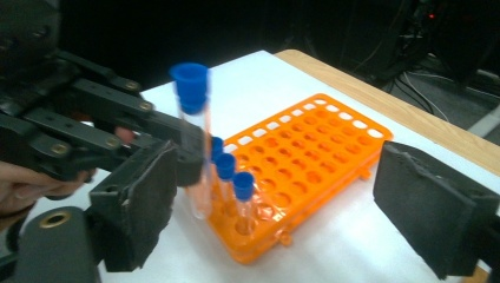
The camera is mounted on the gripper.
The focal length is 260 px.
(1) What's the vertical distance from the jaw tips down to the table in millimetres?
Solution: I'd estimate 179 mm.
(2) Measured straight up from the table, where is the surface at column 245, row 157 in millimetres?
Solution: Its height is 46 mm.
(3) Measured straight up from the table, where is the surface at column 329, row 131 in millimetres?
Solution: Its height is 46 mm.
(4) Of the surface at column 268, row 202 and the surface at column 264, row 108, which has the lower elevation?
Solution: The surface at column 264, row 108 is lower.
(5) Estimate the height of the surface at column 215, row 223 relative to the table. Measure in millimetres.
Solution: It's 48 mm up.
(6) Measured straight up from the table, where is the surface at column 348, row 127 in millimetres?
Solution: It's 48 mm up.
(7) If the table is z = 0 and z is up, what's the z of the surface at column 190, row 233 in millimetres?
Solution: Its height is 0 mm.
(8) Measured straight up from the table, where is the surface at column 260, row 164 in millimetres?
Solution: It's 48 mm up.
